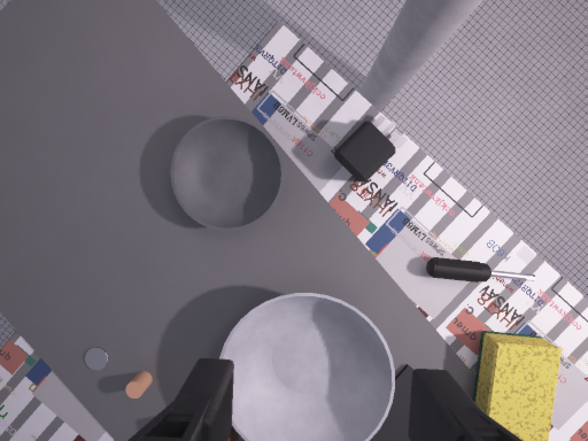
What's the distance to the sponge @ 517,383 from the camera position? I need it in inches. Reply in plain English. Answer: From where the picture was taken, the sponge @ 517,383 is about 14.7in away.
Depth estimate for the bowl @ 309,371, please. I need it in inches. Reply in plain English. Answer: Looking through the camera, the bowl @ 309,371 is about 16.2in away.
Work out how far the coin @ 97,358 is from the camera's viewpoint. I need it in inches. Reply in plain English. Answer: Along the camera's viewing axis, the coin @ 97,358 is 16.5in out.
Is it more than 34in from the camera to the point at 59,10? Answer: Nope.
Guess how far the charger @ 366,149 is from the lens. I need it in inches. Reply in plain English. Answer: From where the picture was taken, the charger @ 366,149 is about 14.3in away.
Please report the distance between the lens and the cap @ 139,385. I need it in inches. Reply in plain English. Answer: The cap @ 139,385 lies at roughly 15.6in from the camera.
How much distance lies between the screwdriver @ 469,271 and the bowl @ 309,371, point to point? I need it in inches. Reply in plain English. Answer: The vector from the screwdriver @ 469,271 to the bowl @ 309,371 has a length of 7.5in.
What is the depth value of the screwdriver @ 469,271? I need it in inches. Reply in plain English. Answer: The screwdriver @ 469,271 is at a depth of 15.1in.
